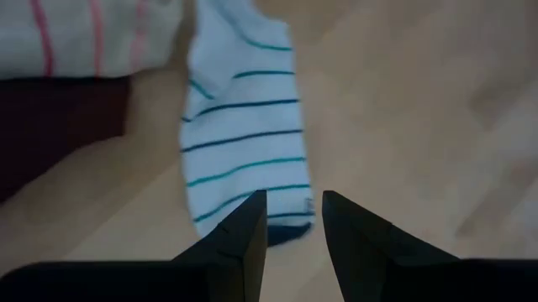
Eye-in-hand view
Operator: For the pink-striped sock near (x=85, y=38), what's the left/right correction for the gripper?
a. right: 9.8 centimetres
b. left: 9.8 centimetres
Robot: b.
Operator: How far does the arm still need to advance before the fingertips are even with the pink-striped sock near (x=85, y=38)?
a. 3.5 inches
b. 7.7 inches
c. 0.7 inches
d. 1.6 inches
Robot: d.
